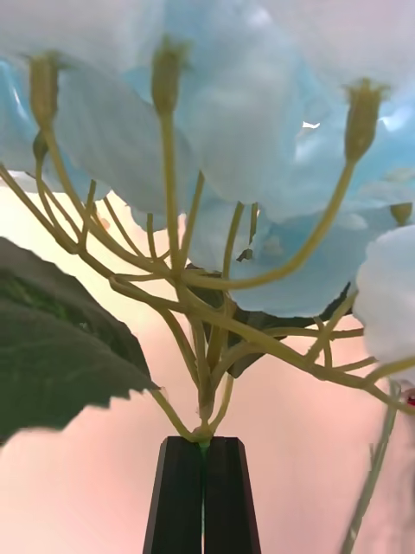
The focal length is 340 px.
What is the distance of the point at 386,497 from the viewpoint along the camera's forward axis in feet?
0.876

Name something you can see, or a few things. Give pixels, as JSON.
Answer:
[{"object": "bloom", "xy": [243, 105]}]

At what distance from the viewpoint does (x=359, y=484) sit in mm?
264

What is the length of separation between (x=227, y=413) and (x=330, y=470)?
0.311 ft

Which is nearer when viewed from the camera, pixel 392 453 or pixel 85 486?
pixel 85 486

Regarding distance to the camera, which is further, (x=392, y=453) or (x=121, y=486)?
(x=392, y=453)

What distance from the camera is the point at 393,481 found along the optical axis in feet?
0.892

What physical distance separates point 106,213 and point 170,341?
0.111m

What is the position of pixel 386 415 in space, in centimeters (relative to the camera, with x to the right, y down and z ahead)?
(15.3, 11.7, 28.4)

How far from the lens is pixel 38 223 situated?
25.0 centimetres

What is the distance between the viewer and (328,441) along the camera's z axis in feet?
0.873

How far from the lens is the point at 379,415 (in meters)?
0.283

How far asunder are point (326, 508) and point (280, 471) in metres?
0.046

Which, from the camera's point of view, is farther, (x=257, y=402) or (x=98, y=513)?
(x=257, y=402)

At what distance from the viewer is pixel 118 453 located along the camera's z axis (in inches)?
8.95

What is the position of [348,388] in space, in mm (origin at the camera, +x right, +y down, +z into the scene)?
(119, 92, 279)

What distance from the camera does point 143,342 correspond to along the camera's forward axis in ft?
0.818
